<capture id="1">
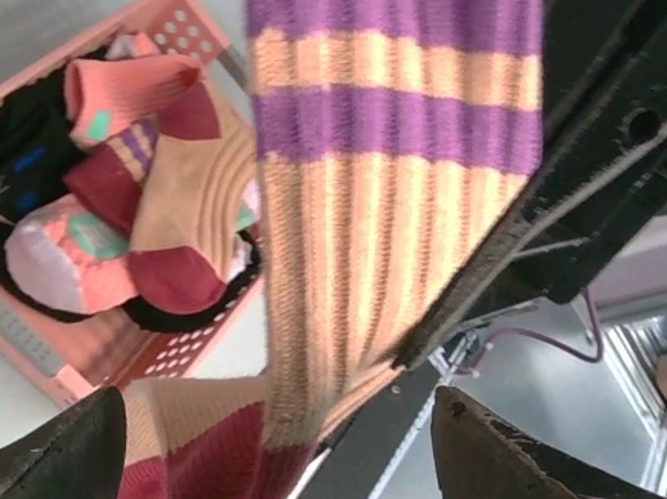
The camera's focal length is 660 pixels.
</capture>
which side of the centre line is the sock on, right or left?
Left

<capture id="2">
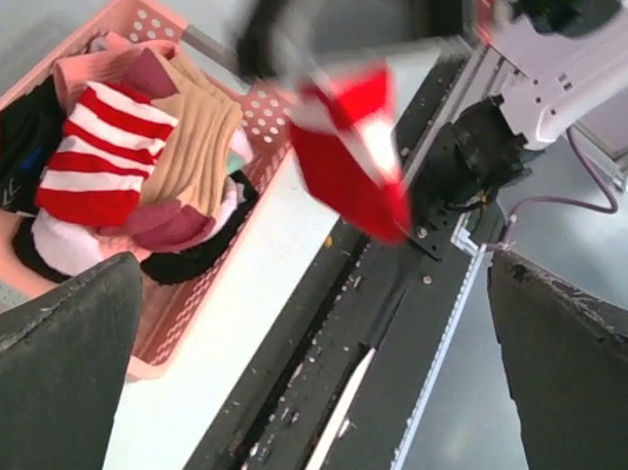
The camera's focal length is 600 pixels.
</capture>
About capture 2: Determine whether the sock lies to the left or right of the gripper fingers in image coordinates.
Left

